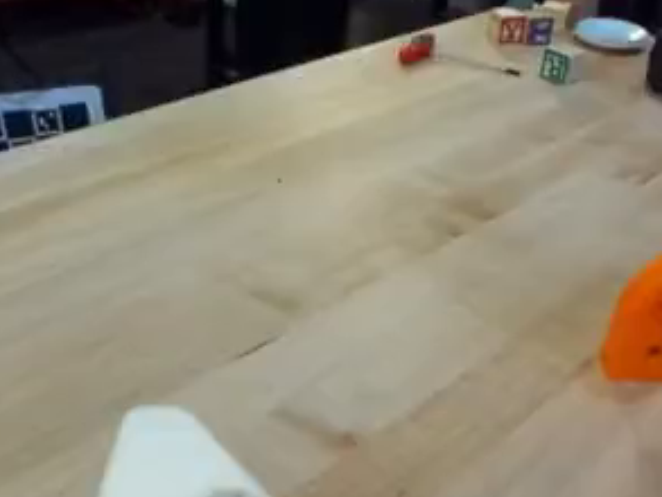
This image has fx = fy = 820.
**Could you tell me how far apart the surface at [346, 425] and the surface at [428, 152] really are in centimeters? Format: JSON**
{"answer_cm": 34}

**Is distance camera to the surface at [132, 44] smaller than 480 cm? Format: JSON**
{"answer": true}

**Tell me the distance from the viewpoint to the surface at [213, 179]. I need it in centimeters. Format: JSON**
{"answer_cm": 63}

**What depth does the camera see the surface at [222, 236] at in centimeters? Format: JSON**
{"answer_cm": 56}

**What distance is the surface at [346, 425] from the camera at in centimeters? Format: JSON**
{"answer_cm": 41}

